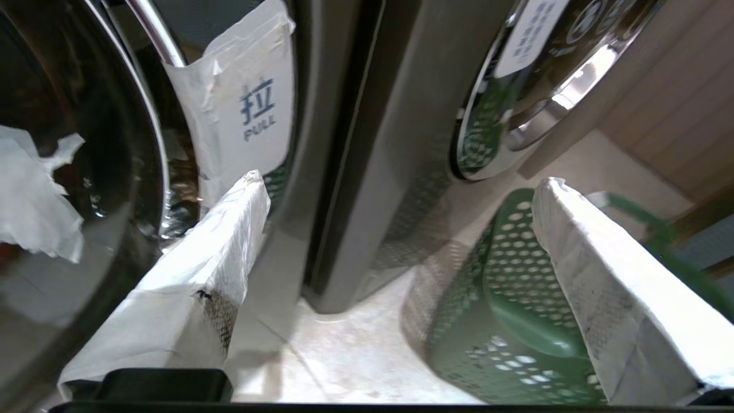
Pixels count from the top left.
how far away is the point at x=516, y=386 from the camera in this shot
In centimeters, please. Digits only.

53.7

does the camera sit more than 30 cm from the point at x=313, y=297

yes

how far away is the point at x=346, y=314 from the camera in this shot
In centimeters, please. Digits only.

73.4

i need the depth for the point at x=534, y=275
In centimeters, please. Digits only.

70.9

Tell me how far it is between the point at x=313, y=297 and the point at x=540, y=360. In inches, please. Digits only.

13.6

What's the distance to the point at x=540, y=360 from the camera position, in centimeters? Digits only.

45.0

